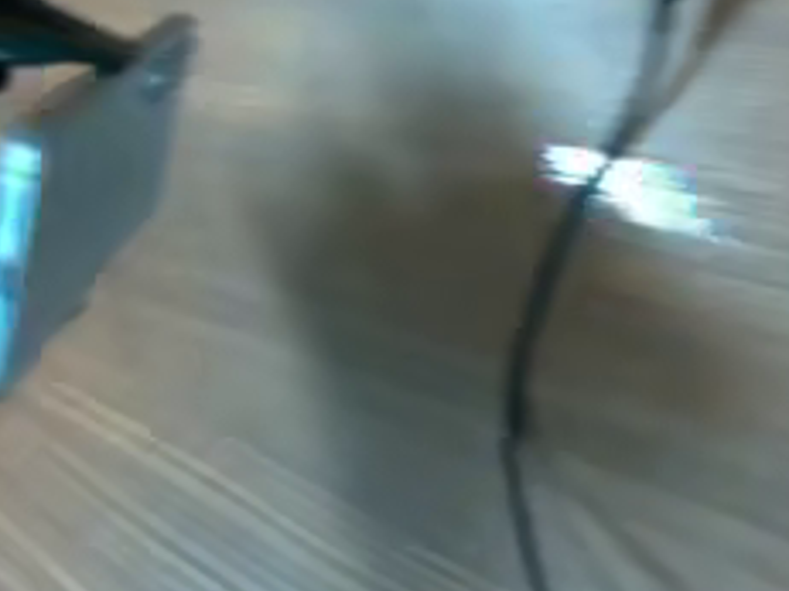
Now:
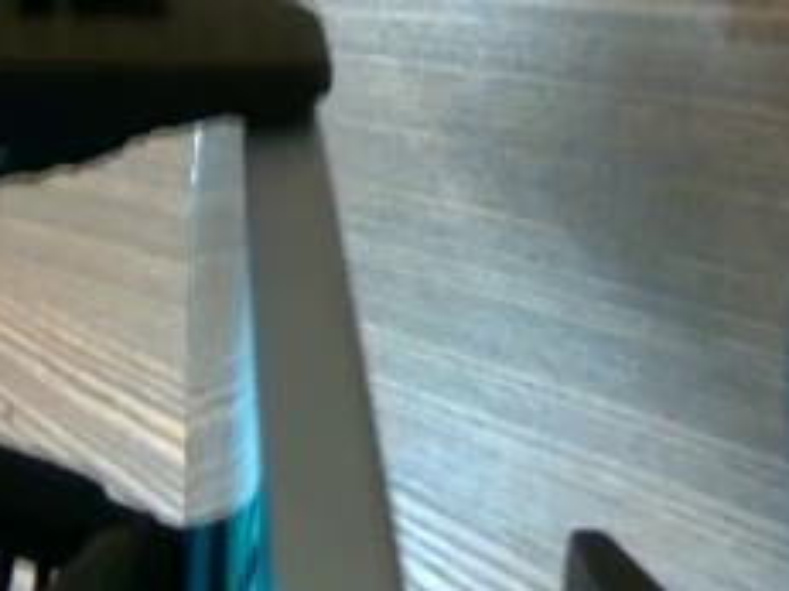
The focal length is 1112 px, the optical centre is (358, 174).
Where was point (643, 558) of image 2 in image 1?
[413, 493]
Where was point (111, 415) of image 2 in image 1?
[74, 415]
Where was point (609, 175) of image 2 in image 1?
[426, 259]
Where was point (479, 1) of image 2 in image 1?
[371, 153]
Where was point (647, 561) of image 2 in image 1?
[414, 495]
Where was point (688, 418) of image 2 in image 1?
[449, 403]
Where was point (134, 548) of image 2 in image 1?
on the gripper
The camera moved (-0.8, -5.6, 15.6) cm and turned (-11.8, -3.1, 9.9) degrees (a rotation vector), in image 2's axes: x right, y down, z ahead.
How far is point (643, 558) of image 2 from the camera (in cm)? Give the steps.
Same point in image 1: (413, 493)
Lens distortion: small
Corrected for the turn = (413, 493) rotated by (11.8, 3.1, -9.9) degrees = (504, 239)
Shift in y = 239 - 558 = -319 px
Pixels from centre = 239 - 174 = 65 px
Depth = (focal length * move down - pixels from centre * move ahead) / shift = (1112 * (-5.6) - 65 * 15.6) / (-319) = (-6227.2 - 1014) / (-319) = -7241.2 / (-319) = 22.7 cm
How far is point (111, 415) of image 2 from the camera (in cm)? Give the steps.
Same point in image 1: (74, 415)
Lens distortion: small
Corrected for the turn = (74, 415) rotated by (11.8, 3.1, -9.9) degrees = (168, 220)
Shift in y = 220 - 415 = -195 px
Pixels from centre = 220 - 174 = 46 px
Depth = (focal length * move down - pixels from centre * move ahead) / shift = (1112 * (-5.6) - 46 * 15.6) / (-195) = (-6227.2 - 717.6) / (-195) = -6944.8 / (-195) = 35.6 cm
